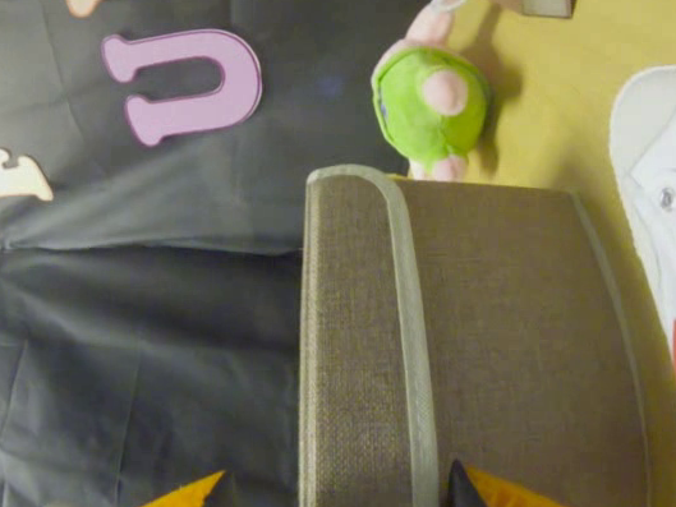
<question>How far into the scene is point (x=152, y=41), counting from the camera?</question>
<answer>65.6 cm</answer>
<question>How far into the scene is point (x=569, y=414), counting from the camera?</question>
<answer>15.0 cm</answer>
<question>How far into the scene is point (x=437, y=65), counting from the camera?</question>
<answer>32.2 cm</answer>
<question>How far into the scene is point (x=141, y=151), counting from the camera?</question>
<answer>87.8 cm</answer>
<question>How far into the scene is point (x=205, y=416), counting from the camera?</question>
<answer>77.2 cm</answer>
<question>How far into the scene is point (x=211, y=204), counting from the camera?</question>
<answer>99.2 cm</answer>
